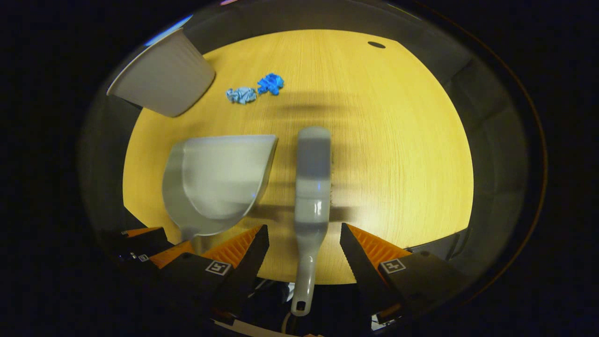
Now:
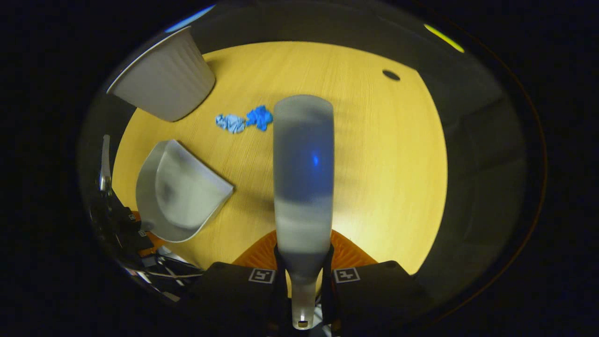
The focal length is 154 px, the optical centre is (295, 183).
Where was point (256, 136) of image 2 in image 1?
[269, 100]
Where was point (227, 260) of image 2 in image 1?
hidden
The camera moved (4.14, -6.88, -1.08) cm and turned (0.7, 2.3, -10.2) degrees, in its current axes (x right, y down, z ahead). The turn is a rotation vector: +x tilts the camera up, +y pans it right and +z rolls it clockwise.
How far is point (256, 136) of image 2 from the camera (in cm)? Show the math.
In image 1: (269, 100)
Lens distortion: too large to triangulate
Depth ≈ 21.1 cm
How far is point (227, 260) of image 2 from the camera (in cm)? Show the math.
In image 1: hidden, so can't triangulate
Depth ≈ 20.3 cm
